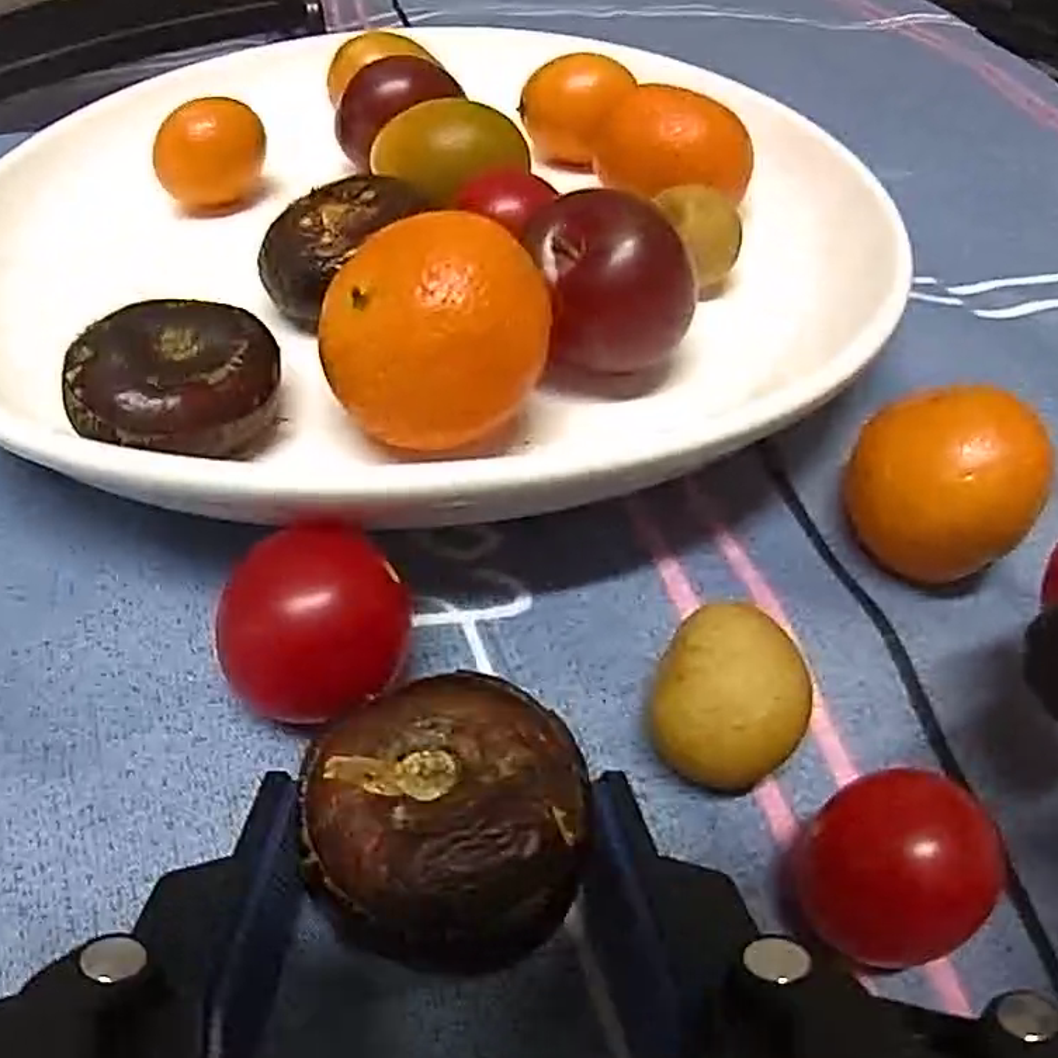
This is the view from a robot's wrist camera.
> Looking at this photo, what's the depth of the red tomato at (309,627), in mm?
119 mm.
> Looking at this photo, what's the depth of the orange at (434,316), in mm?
137 mm.
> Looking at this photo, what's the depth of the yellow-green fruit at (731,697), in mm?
116 mm.
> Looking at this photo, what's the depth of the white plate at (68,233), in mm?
223 mm.
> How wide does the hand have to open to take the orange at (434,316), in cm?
4.1 cm.
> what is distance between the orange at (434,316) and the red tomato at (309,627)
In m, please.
0.056 m.
